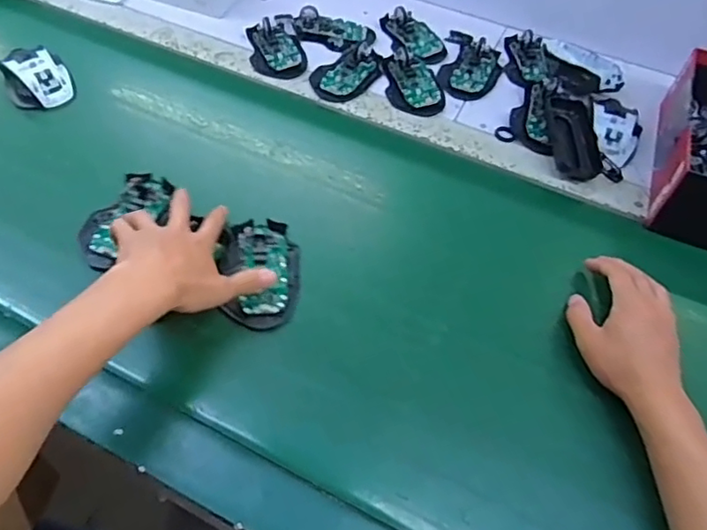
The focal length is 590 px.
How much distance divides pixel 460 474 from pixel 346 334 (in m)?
0.147

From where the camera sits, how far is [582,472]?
0.488m

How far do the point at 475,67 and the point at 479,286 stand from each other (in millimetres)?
338

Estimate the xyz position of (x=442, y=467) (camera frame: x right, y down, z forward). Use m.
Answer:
(0.070, 0.158, 0.489)

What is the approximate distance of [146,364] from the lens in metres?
0.509

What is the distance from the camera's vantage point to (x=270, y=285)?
53.9cm

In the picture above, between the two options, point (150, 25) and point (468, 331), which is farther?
point (150, 25)

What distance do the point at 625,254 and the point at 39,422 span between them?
1.751 ft

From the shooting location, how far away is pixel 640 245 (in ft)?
2.027

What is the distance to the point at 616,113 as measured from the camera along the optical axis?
0.691 m

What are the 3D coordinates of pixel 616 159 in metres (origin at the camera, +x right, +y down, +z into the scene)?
(0.302, -0.124, 0.683)

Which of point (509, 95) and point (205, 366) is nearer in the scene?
point (205, 366)

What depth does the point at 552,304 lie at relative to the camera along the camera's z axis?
571 millimetres

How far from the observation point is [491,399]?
20.71 inches

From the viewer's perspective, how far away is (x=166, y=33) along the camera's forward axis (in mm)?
782

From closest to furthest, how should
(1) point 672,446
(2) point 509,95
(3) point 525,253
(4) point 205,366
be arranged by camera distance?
(1) point 672,446 → (4) point 205,366 → (3) point 525,253 → (2) point 509,95

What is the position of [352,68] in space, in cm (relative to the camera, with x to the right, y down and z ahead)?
(-0.2, -26.0, 75.2)

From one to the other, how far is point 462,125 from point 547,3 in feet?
1.599

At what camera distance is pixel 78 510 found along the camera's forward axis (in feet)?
3.494

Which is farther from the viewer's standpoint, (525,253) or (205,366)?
(525,253)

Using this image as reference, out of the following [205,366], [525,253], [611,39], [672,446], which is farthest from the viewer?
[611,39]

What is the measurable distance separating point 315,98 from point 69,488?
2.709ft

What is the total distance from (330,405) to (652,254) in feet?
1.195
